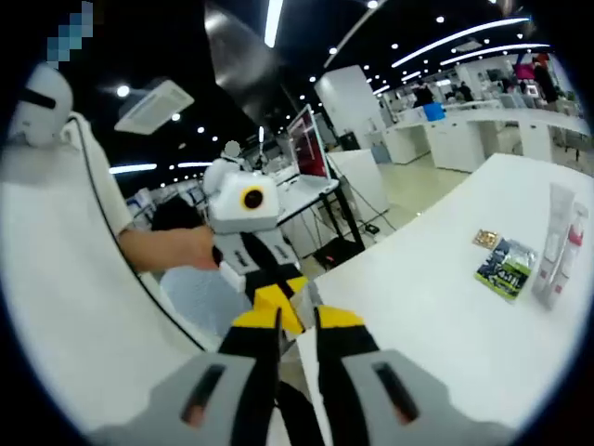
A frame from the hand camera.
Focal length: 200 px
Q: How much greater is the camera distance to the spot at column 221, row 142 than to the spot at column 427, row 259? No need to be exact.
A: 14 ft
Q: Which is the more faraway one, the spot at column 141, row 186 or the spot at column 310, row 225?
A: the spot at column 141, row 186
Q: If I drew a straight line from the spot at column 361, row 192 to the spot at column 395, row 127, how long would it be? No need to be exact.
A: 6 ft
Q: Identify the one closer to the camera: the spot at column 361, row 192 or the spot at column 395, row 127.
A: the spot at column 361, row 192
